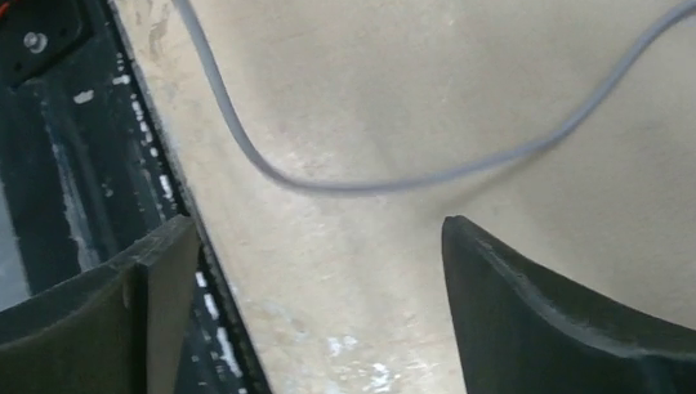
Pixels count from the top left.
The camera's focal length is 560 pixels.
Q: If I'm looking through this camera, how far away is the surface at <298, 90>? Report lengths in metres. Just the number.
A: 0.287
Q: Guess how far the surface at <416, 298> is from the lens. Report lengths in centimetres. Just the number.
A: 25.5
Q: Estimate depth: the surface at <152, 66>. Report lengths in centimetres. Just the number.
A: 32.2
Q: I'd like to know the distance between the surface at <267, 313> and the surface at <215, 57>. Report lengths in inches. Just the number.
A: 5.6
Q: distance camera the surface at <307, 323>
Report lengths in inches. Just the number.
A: 10.7
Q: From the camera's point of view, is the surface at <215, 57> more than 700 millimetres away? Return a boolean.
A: false
